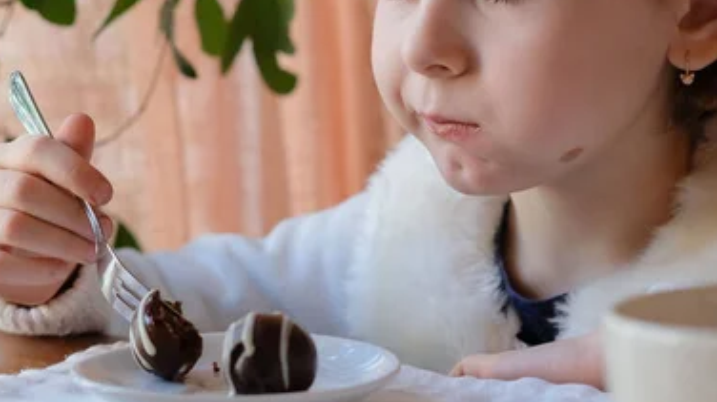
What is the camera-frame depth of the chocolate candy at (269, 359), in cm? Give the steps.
Opposite edges: (222, 354), (317, 354)
Real size across the view ~ 4.6 cm
Size in the image = 317 - 222 = 95 px
Focal length ~ 1380 px
Depth = focal length * real size / size in the image = 1380 * 4.6 / 95 = 66.8 cm
